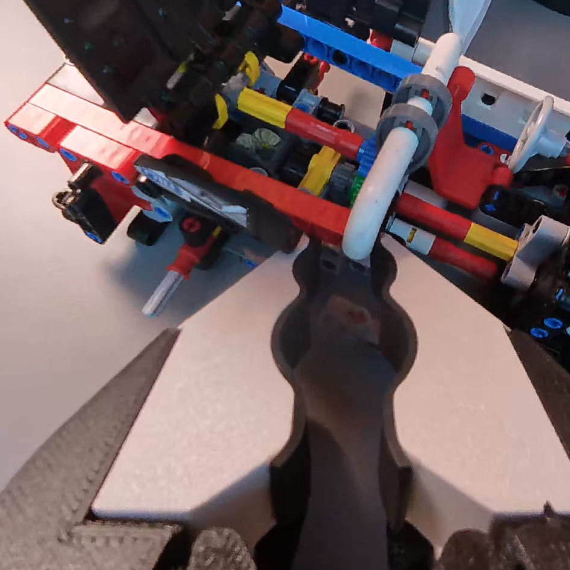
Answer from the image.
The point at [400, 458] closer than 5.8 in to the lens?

yes

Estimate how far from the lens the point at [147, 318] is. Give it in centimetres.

17 cm.

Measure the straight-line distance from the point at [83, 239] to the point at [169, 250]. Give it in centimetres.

roughly 3 cm

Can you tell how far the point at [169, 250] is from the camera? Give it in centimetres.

Maybe 18 cm.

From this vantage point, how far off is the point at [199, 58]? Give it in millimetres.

139 mm from the camera.

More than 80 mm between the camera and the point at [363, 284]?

yes

